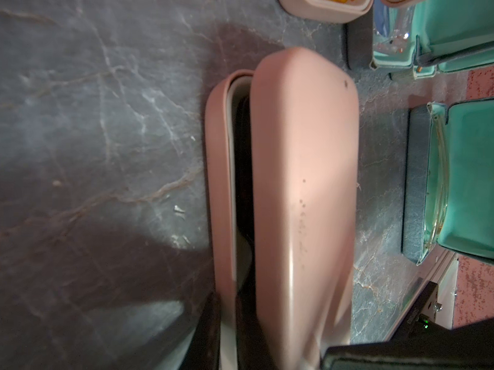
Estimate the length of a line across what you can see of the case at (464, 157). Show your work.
Actual span ≈ 16.6 cm
Endpoints: (464, 101), (464, 254)
Apparent span = 254 - 101 = 153 px
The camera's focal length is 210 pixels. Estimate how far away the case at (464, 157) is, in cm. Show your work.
Depth = focal length * actual span / apparent span = 210 * 16.6 / 153 = 22.8 cm
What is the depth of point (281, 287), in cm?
6.7
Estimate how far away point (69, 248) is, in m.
0.066
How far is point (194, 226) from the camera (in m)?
0.091
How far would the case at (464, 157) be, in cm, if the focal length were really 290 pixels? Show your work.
Depth = focal length * actual span / apparent span = 290 * 16.6 / 153 = 31.5 cm
